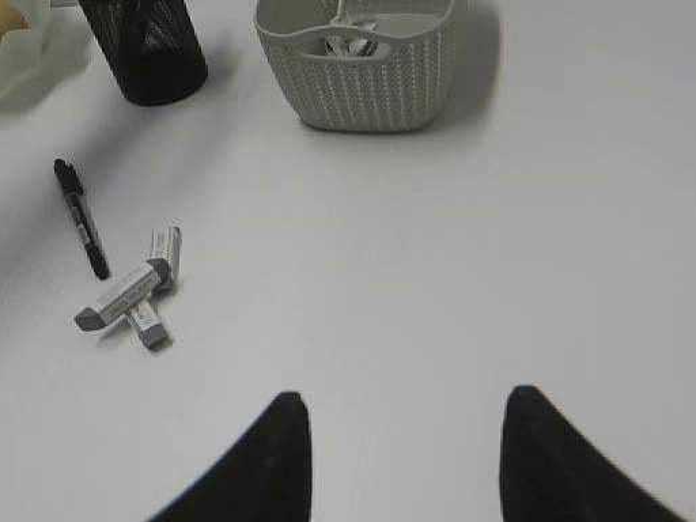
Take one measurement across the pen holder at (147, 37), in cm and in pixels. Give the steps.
True size ≈ 7.4 cm
Opposite edges: (108, 58), (192, 27)
Size in the image = √((192 - 108)² + (58 - 27)²) = 90 px
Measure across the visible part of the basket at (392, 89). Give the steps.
True size ≈ 13.8 cm
Opposite edges: (271, 65), (456, 65)
Size in the image = 456 - 271 = 185 px
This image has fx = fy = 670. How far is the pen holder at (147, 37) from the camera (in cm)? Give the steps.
Distance from the camera = focal length · true size / size in the image = 670 · 7.4 / 90 = 55.1 cm
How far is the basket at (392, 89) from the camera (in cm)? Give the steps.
Distance from the camera = focal length · true size / size in the image = 670 · 13.8 / 185 = 50.0 cm
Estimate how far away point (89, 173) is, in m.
0.53
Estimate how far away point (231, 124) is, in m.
0.56
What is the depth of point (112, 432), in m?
0.38
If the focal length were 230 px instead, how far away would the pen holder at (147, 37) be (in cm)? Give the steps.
Distance from the camera = focal length · true size / size in the image = 230 · 7.4 / 90 = 18.9 cm
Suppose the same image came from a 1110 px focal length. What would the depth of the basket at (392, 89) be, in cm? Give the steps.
Distance from the camera = focal length · true size / size in the image = 1110 · 13.8 / 185 = 82.8 cm
